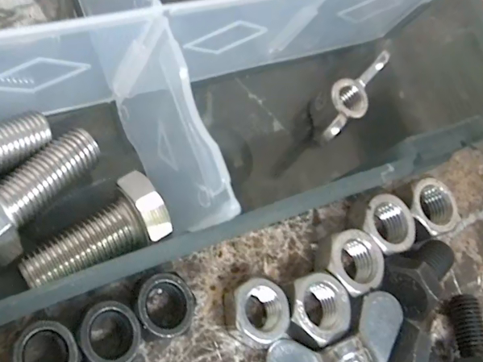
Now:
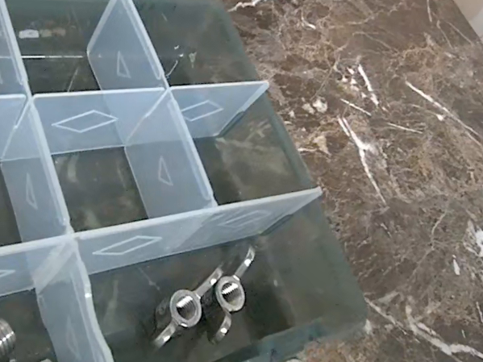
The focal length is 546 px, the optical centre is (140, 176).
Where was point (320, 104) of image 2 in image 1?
out of view
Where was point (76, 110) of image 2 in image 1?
out of view
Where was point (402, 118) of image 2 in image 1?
out of view
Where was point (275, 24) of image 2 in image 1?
out of view
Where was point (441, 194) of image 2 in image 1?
out of view
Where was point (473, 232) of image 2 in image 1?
out of view
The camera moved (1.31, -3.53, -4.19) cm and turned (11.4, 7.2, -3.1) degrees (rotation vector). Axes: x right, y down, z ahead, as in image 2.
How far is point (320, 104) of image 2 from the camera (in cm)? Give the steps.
Same point in image 1: out of view, so can't triangulate
Depth ≈ 41.8 cm
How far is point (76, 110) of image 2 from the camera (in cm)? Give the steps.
Same point in image 1: out of view, so can't triangulate
Depth ≈ 25.7 cm
